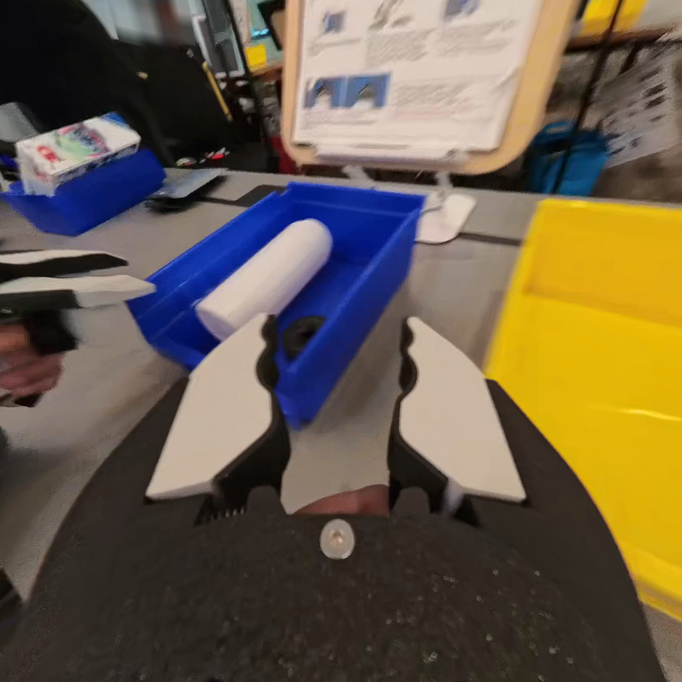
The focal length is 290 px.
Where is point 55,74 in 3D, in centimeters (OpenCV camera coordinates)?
(-83.6, -78.2, 83.9)

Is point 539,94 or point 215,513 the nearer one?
point 215,513

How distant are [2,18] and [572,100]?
4112 millimetres

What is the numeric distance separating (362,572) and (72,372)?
0.470 m

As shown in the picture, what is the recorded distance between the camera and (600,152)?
1472 millimetres

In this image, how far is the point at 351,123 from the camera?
1.273 ft

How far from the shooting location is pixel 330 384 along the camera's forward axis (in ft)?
0.925

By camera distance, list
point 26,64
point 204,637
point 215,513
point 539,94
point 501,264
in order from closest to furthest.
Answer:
point 204,637
point 215,513
point 539,94
point 501,264
point 26,64

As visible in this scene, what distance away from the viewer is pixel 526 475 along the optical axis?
0.063 metres

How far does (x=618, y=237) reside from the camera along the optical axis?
278 millimetres

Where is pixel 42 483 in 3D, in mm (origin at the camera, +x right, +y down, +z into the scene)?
(-284, 136, 272)

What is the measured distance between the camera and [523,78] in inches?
11.91

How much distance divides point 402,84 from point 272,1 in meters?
2.671

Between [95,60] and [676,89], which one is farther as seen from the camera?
[676,89]

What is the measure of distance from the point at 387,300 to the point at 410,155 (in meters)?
0.179

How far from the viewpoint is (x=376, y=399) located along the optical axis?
0.937 feet

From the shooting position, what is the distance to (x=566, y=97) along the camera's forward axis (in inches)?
115.10

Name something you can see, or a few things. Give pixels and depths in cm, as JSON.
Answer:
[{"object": "yellow bin", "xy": [597, 332], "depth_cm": 30.1}]
